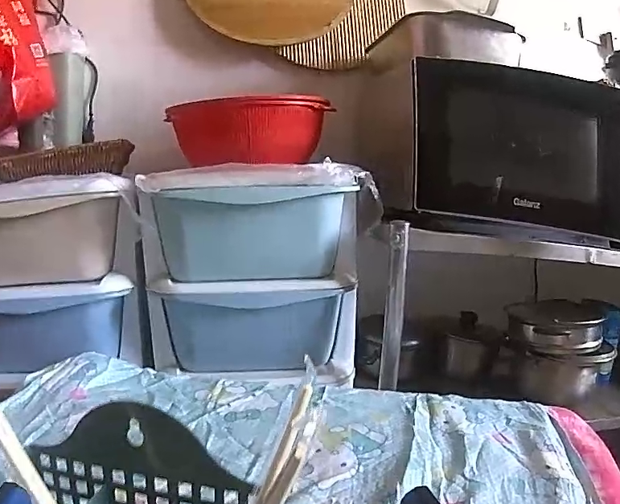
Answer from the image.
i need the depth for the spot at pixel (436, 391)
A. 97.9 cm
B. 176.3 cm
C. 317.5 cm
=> A. 97.9 cm
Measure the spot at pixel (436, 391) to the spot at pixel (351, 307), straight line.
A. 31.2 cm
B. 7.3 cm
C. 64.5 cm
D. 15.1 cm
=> A. 31.2 cm
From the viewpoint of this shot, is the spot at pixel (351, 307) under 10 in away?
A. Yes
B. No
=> B. No
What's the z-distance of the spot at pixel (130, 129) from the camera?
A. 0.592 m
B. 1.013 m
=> B. 1.013 m
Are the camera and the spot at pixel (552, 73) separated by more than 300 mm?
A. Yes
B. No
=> A. Yes
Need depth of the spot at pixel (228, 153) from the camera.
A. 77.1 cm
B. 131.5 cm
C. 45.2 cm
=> A. 77.1 cm
